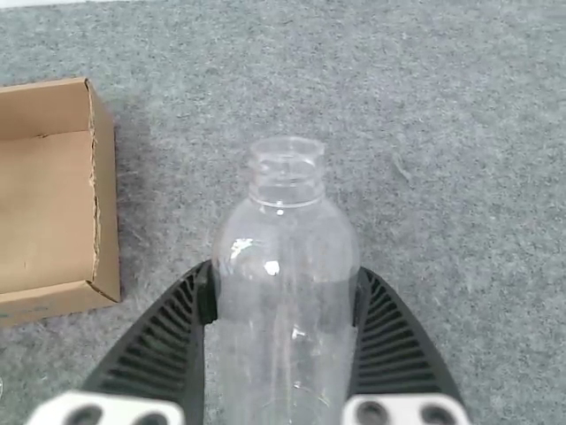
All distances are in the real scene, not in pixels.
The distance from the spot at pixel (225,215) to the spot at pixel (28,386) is 6.5 inches.
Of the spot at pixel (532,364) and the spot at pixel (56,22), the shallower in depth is the spot at pixel (532,364).
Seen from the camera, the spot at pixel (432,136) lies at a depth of 12.8 inches.
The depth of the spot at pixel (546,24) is 15.0 inches.
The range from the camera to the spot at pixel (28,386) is 9.9 inches.
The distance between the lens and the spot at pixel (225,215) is 11.7 inches.
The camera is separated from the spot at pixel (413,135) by 12.8 inches.
